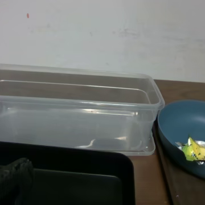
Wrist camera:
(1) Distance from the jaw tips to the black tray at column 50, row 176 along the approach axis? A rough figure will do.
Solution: 12 centimetres
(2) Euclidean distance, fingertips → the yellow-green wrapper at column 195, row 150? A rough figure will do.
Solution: 20 centimetres
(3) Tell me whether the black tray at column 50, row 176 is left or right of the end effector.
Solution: left
